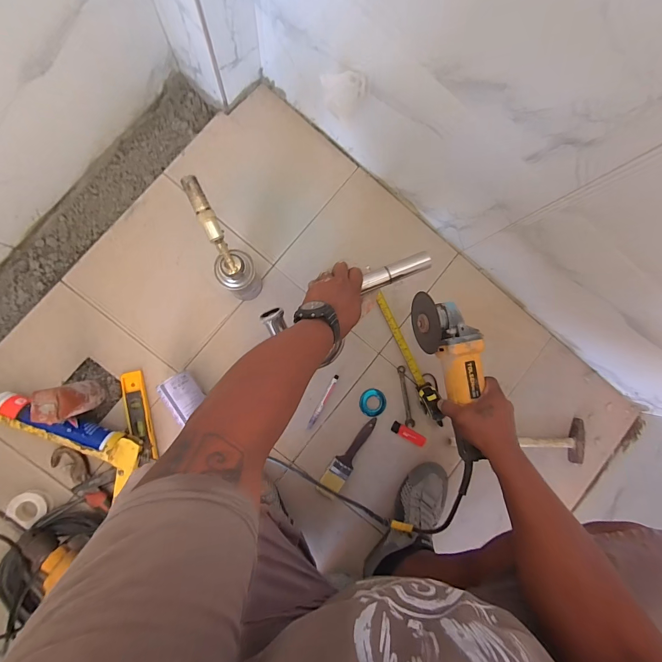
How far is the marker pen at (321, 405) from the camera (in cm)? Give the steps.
Edges: (338, 375), (308, 429)
Physical span across the line of sight ≈ 13.3 cm
Apparent span = sqrt((338 - 308)^2 + (429 - 375)^2) = 62 px
Focal length ≈ 330 px
Distance = focal length * physical span / apparent span = 330 * 13.3 / 62 = 70.8 cm
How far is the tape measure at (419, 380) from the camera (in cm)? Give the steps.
Edges: (381, 292), (439, 426)
Physical span across the line of sight ≈ 31.5 cm
Apparent span = sqrt((439 - 381)^2 + (426 - 292)^2) = 146 px
Distance = focal length * physical span / apparent span = 330 * 31.5 / 146 = 71.2 cm
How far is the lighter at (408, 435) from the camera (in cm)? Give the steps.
Edges: (392, 424), (425, 443)
Physical span across the line of sight ≈ 8.5 cm
Apparent span = sqrt((425 - 392)^2 + (443 - 424)^2) = 38 px
Distance = focal length * physical span / apparent span = 330 * 8.5 / 38 = 73.8 cm
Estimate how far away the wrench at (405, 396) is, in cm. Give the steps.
Edges: (399, 365), (410, 428)
Physical span across the line of sight ≈ 14.2 cm
Apparent span = sqrt((410 - 399)^2 + (428 - 365)^2) = 64 px
Distance = focal length * physical span / apparent span = 330 * 14.2 / 64 = 73.2 cm
